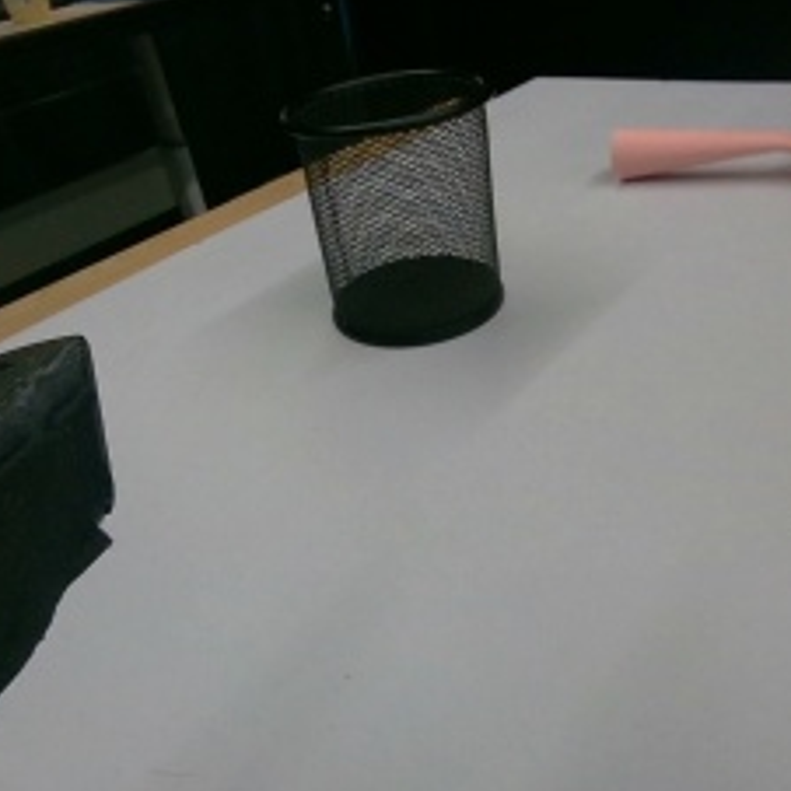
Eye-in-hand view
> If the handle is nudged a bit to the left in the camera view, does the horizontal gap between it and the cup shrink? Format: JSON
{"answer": "yes"}
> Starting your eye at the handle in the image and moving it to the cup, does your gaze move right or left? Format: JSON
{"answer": "left"}
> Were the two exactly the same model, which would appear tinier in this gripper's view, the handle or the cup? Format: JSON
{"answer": "the handle"}
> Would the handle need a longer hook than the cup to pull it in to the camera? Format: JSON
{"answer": "yes"}
